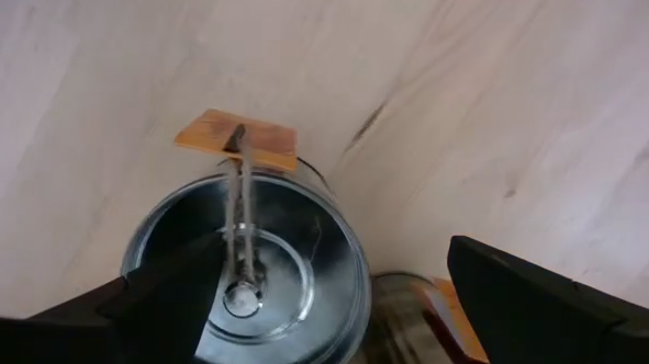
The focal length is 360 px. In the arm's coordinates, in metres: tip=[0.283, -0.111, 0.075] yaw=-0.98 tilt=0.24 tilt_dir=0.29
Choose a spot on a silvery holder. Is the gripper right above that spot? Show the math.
Silvery holder: pixel (245, 277)
Spot straight below the gripper: (333, 249)
Error right in the image ≈ -0.026 m
Error up in the image ≈ -0.007 m
Image right, in the arm's axes = (cos(yaw), sin(yaw)) = (cos(-0.98), sin(-0.98)) = (0.557, -0.830)
Image up, in the arm's axes = (-sin(yaw), cos(yaw)) = (0.830, 0.557)
Move = error right · image right + error up · image up = -0.026 · (0.557, -0.830) + (-0.007) · (0.830, 0.557) = (-0.020, 0.018) m
New position = tip + move = (0.283, -0.111) + (-0.020, 0.018) = (0.263, -0.093) m
Distance to move = √((-0.020)² + 0.018²) = 0.027 m
Lined up (within 0.02 m)? 0.027 ≥ 0.02, so no
